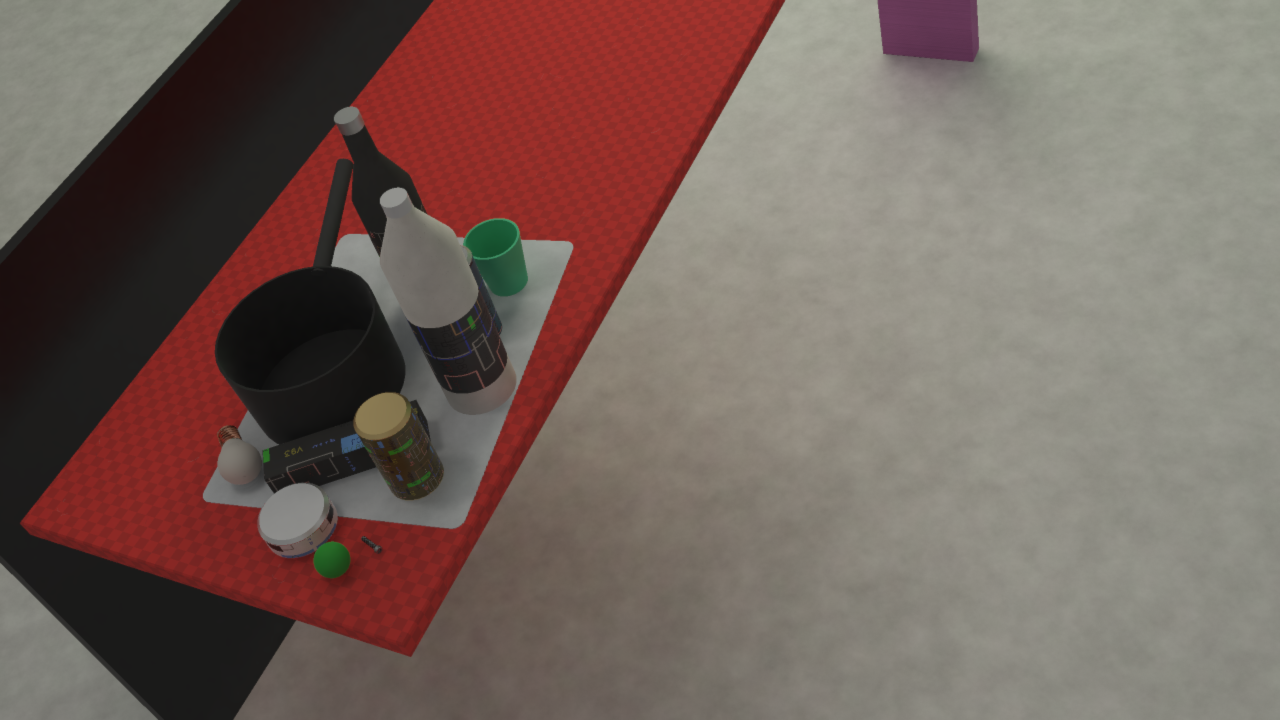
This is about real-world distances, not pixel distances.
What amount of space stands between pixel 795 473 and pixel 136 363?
1076 millimetres

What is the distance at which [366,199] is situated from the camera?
1665 mm

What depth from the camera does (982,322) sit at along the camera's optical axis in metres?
2.538

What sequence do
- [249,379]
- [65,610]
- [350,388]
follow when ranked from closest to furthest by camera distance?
[350,388] → [249,379] → [65,610]

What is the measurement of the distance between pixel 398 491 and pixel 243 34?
0.839 metres

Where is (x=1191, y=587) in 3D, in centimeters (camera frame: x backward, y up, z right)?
(-211.6, -34.0, 82.5)

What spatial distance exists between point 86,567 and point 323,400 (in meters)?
0.587

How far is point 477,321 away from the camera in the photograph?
5.205 ft

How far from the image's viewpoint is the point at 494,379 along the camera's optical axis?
164.8 centimetres

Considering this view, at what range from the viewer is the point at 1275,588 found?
2.086 metres

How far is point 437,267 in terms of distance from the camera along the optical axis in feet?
4.942

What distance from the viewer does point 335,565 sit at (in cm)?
153.7

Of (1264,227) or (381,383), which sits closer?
(381,383)

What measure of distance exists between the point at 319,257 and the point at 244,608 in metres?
0.810

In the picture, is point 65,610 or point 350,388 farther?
point 65,610

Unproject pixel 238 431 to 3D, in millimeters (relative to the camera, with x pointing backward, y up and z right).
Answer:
(-1711, -86, -486)

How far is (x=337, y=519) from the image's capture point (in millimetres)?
1610
